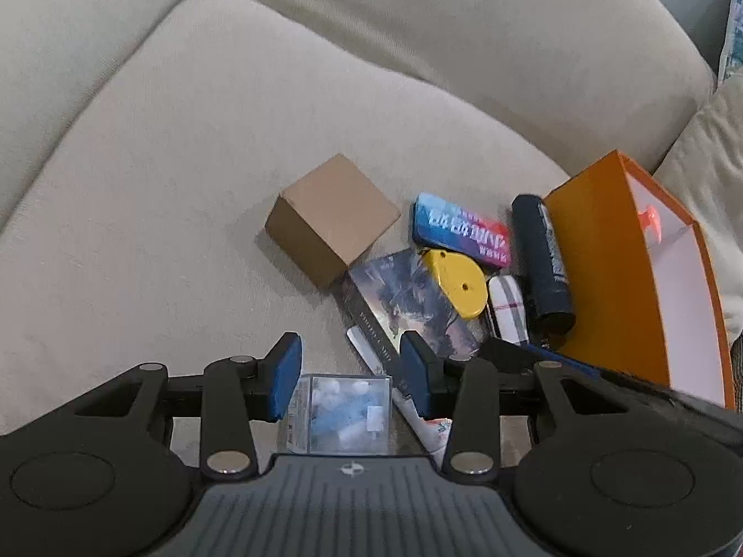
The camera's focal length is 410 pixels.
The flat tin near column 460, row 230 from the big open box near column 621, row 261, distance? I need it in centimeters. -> Around 13.8 cm, point to point.
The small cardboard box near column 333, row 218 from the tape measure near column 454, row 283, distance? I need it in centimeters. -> Around 10.9 cm, point to point.
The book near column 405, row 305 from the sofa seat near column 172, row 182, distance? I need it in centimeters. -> Around 16.9 cm, point to point.
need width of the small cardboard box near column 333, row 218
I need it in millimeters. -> Close to 69 mm.
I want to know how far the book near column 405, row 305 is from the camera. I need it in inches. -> It's roughly 9.9 in from the lens.
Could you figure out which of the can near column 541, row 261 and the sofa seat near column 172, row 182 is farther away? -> The can lies farther out.
